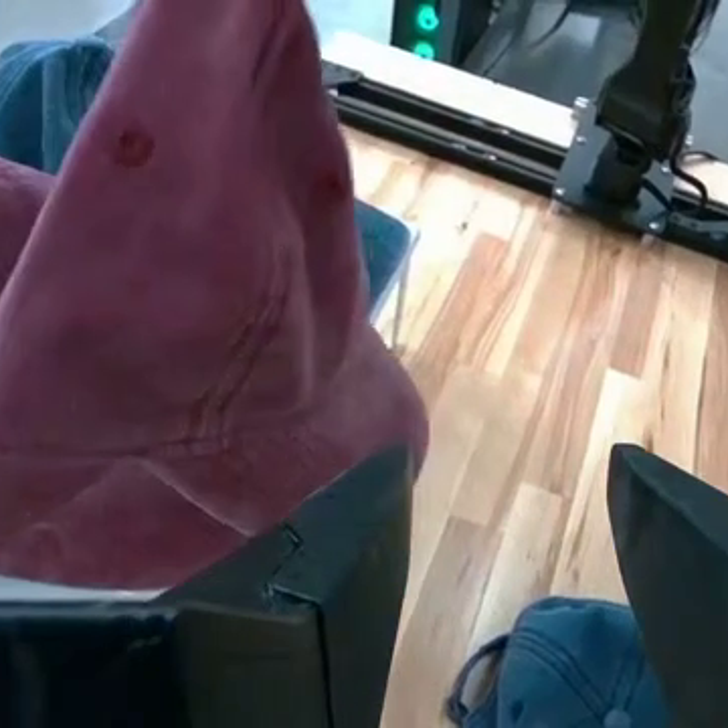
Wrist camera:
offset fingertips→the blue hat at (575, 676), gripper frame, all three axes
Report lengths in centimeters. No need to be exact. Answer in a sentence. Your fingertips get to the blue hat at (575, 676) if you move the hand 6 centimeters right, 25 centimeters down and 21 centimeters forward.
